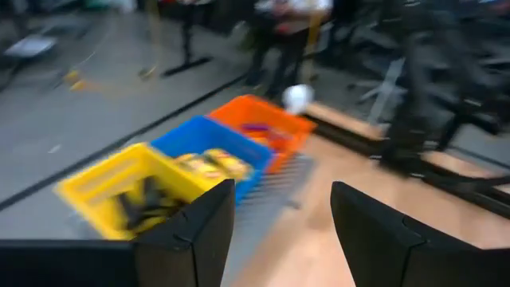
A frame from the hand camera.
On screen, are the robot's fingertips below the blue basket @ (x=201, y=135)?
Yes
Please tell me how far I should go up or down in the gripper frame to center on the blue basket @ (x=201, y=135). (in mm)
Down: 94 millimetres
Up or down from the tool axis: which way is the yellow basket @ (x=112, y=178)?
Down
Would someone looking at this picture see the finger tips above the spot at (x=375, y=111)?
No
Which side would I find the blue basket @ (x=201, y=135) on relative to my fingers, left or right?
Left
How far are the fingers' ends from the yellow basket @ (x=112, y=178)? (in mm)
About 349 millimetres
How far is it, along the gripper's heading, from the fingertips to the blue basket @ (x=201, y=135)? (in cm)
About 37.0 centimetres
